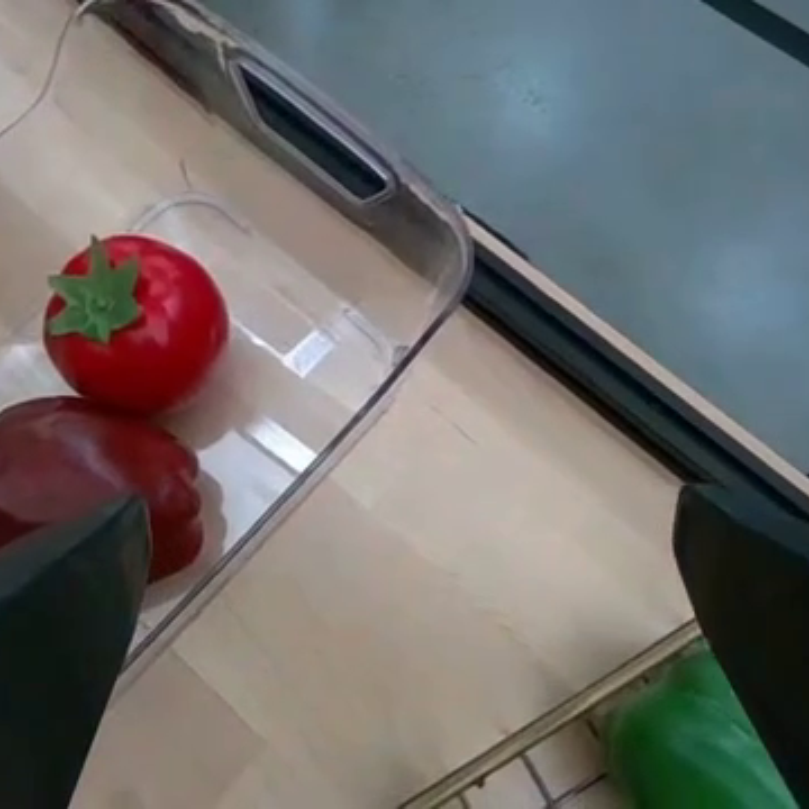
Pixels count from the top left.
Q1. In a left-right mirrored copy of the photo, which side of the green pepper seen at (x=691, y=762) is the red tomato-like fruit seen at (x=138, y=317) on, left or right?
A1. right

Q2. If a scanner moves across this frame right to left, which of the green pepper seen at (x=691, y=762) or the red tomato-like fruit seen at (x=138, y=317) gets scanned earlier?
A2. the green pepper

